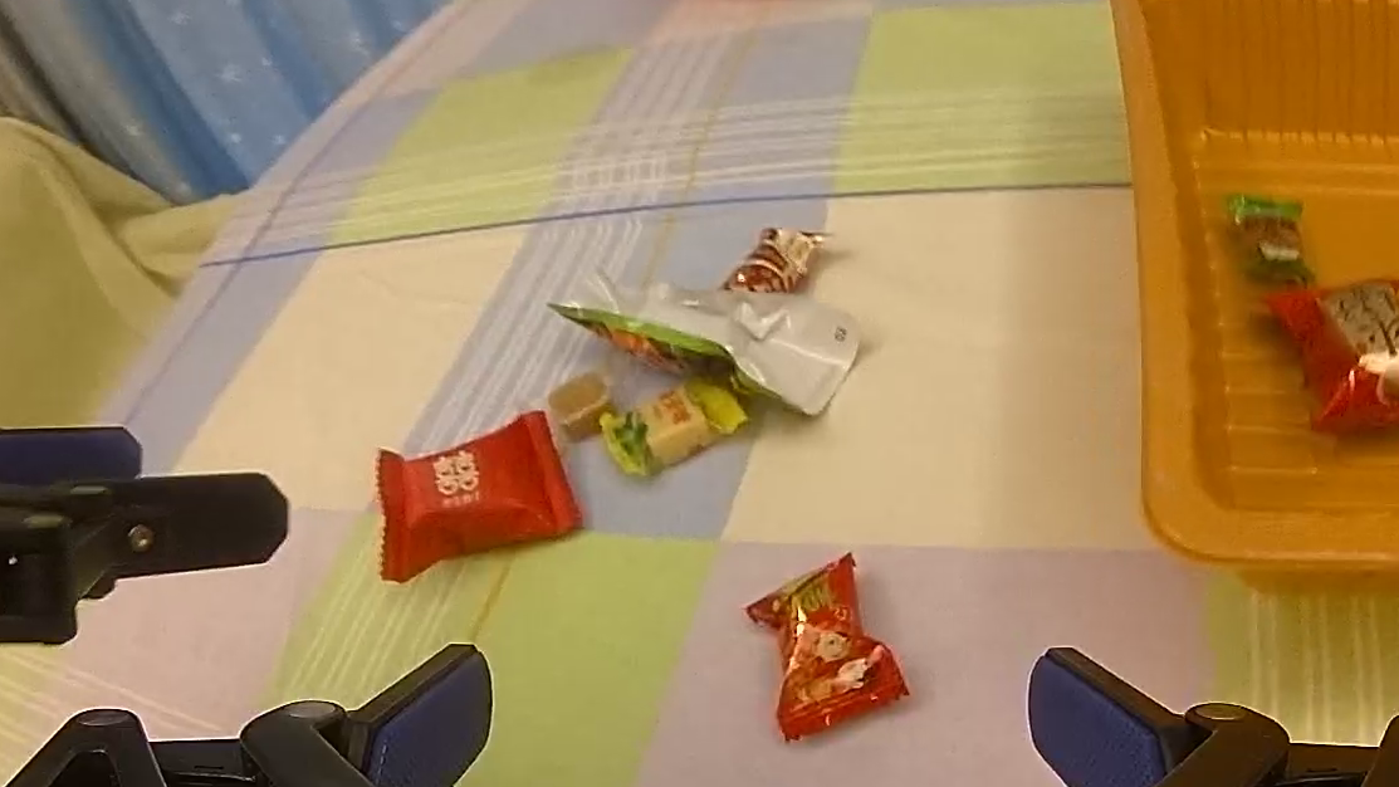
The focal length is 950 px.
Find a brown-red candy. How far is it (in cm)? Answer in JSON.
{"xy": [778, 257], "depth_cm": 35.2}
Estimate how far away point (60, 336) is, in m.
1.071
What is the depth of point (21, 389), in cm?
101.6
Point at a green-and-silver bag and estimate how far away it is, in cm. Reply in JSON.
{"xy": [719, 342], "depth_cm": 31.2}
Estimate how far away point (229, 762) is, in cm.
7.8
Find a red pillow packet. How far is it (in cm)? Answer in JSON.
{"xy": [474, 489], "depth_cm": 29.6}
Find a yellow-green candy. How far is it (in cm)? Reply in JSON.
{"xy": [671, 426], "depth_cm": 30.8}
